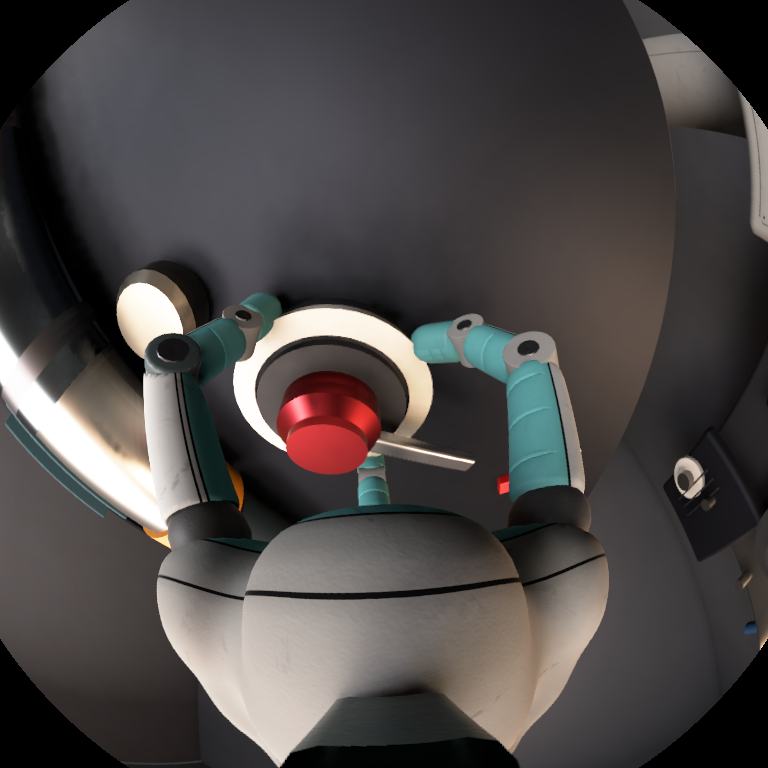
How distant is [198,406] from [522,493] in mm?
95

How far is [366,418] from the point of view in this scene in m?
0.14

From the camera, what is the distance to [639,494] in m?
1.10

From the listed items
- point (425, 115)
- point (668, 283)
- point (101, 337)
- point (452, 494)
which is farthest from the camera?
point (452, 494)

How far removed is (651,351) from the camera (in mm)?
201

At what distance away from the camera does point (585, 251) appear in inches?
5.57

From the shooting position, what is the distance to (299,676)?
0.053 feet

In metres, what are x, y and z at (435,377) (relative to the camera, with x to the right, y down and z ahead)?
(0.038, -0.005, 0.203)

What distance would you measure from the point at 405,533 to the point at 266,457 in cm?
26.0

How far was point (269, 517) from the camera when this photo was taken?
256 millimetres

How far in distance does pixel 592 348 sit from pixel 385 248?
19.5cm

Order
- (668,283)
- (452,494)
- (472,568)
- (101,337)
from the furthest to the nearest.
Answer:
1. (452,494)
2. (668,283)
3. (101,337)
4. (472,568)

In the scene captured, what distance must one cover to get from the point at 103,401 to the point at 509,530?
21.9cm

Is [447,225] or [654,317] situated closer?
[447,225]

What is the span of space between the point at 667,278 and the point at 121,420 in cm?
45.6

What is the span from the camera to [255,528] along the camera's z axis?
0.745 ft

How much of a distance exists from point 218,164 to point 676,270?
4.944 ft

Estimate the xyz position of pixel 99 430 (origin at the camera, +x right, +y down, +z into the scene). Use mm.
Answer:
(-182, 30, 109)

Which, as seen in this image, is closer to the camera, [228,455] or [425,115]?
[425,115]

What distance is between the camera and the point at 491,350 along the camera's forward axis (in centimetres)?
10.8

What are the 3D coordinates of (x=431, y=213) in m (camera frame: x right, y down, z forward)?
(0.026, -0.093, 0.130)

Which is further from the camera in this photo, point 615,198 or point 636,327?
point 636,327

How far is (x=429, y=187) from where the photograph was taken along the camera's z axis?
0.12 m
